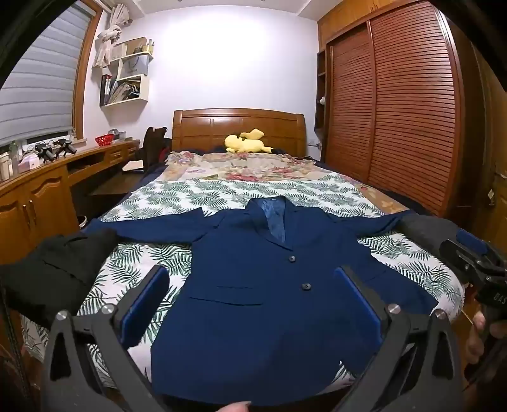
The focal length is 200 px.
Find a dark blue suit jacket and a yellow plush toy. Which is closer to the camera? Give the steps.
Dark blue suit jacket: pixel (243, 332), depth ~ 25.5 cm
Yellow plush toy: pixel (234, 145), depth ~ 181.7 cm
Compare the depths: 25.5 < 181.7
Answer: dark blue suit jacket
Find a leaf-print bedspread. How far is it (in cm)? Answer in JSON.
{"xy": [131, 260], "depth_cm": 41.3}
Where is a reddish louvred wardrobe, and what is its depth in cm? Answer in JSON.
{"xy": [396, 136], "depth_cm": 88.8}
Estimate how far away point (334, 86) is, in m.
1.528
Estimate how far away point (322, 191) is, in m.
1.011
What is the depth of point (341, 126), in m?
1.528
